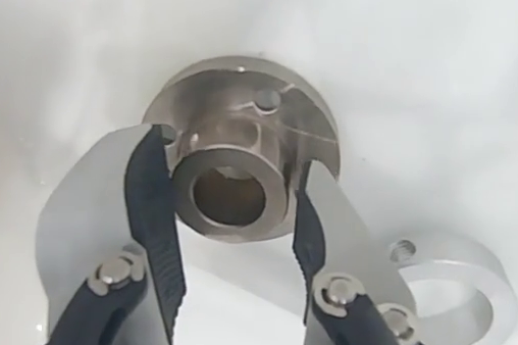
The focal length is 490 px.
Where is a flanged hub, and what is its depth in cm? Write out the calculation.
Position in the image: (240, 125)
Endpoints: (175, 174), (330, 113)
Span in the image = sqrt((330 - 175)^2 + (174 - 113)^2) = 167 px
True span: about 4.3 cm
Distance from the camera = focal length * true span / span in the image = 490 * 4.3 / 167 = 12.6 cm
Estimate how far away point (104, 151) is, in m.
0.116
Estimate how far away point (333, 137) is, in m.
0.131
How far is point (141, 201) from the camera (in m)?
0.112
